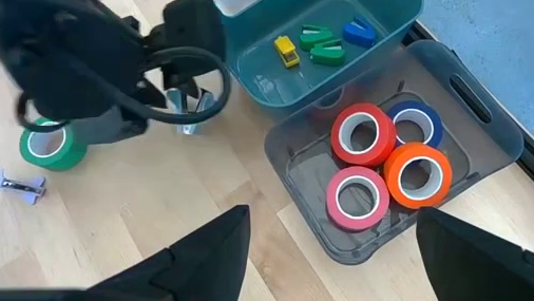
1. How far are the gripper fingertips from the green tape? Tell me briefly.
Roughly 0.402 m.
2. what sideways move puts the gripper in line with the blue roll? Tell me briefly.
That's 0.099 m to the right.
3. How far must you still advance to be level with the blue roll? Tell me briefly.
Around 0.262 m forward.
